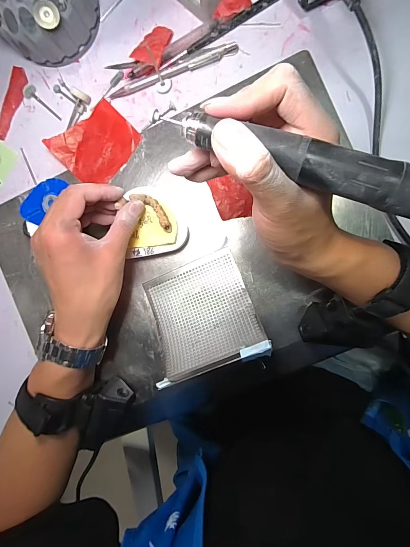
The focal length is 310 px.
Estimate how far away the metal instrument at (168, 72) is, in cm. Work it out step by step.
Edges: (110, 98), (238, 45)
True size ≈ 14.4 cm
Size in pixels = √((238 − 110)² + (98 − 45)²) = 139 px
Distance from the camera = focal length × true size ÷ size in pixels = 310 × 14.4 ÷ 139 = 32.1 cm
